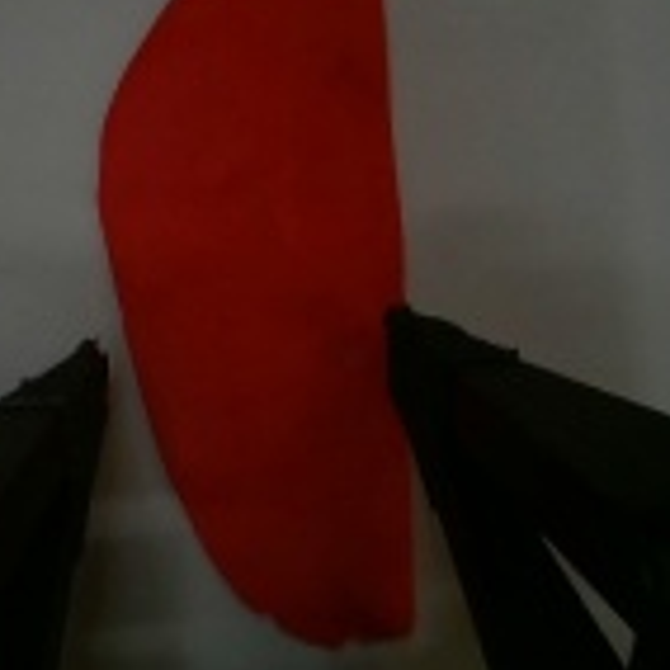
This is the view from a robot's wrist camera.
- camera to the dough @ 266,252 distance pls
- Around 15.2 centimeters
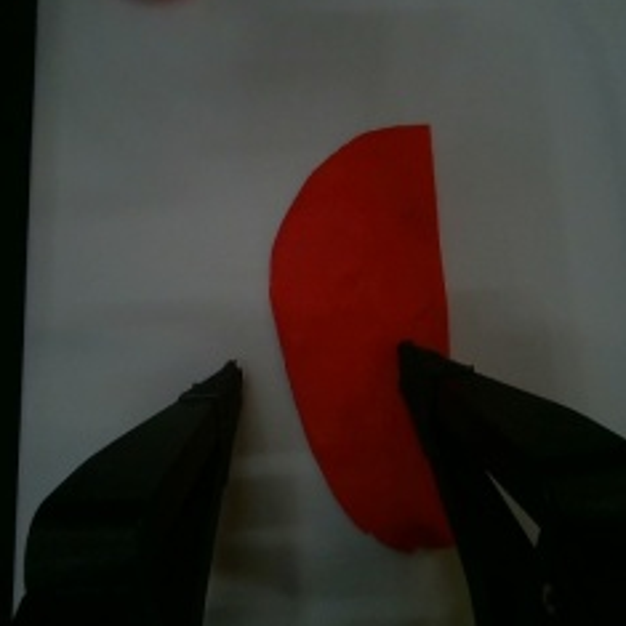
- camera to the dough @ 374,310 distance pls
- Around 15.0 centimeters
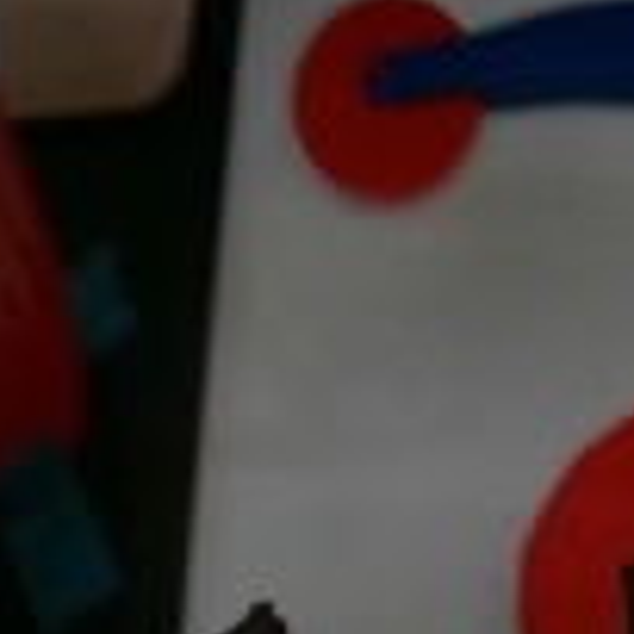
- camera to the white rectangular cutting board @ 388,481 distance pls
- Around 27.0 centimeters
